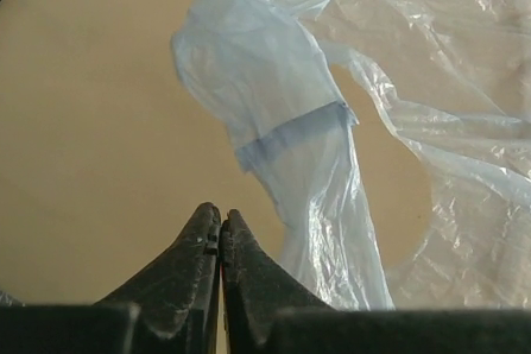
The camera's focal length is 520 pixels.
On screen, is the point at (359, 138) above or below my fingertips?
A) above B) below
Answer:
A)
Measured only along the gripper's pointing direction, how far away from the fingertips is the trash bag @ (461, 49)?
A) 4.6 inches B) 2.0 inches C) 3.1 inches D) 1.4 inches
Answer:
C)
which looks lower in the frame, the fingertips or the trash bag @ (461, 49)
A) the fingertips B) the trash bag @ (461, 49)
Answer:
A)
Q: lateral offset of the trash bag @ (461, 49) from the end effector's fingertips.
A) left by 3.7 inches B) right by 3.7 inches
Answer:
B)
